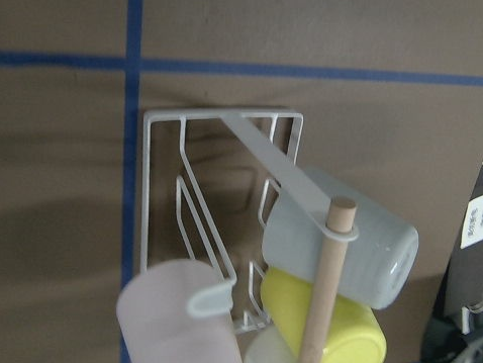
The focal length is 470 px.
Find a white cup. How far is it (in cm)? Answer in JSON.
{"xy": [184, 355], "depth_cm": 25.6}
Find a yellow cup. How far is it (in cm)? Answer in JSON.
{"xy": [355, 345], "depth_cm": 30.1}
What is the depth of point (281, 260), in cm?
30.7
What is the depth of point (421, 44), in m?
0.43
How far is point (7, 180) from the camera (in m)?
0.33
